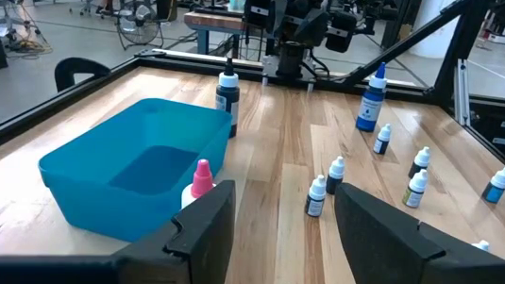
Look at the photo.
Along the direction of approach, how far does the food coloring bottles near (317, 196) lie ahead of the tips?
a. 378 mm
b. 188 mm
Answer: b
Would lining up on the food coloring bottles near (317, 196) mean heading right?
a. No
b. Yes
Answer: b
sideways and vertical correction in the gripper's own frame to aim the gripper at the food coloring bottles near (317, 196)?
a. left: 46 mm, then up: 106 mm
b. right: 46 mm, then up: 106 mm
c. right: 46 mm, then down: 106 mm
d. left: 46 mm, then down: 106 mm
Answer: c
